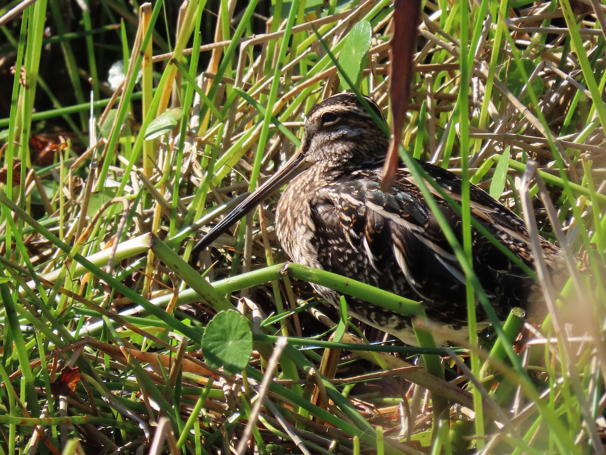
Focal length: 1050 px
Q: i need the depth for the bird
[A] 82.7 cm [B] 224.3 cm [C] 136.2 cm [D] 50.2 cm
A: D
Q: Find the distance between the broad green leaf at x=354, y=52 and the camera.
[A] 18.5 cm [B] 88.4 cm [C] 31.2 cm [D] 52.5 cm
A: D
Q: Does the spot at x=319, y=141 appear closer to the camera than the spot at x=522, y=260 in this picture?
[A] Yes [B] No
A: B
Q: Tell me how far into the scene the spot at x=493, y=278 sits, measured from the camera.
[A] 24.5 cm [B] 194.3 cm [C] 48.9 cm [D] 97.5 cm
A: C
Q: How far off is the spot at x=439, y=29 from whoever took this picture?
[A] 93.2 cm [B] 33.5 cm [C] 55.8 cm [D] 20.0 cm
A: C
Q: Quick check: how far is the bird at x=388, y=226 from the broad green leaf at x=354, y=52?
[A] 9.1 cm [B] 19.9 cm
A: A
